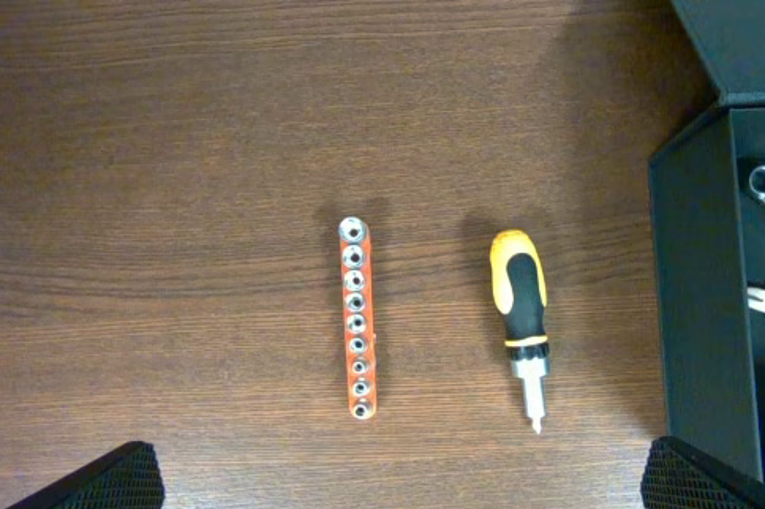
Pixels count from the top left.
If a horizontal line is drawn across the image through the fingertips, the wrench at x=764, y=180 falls above it.
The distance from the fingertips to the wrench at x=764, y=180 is 32.4cm.
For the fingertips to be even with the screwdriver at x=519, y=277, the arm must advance 19.1cm.
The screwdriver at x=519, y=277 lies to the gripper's right.
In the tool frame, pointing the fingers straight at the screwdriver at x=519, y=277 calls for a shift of 6.4cm to the right and 5.0cm down.
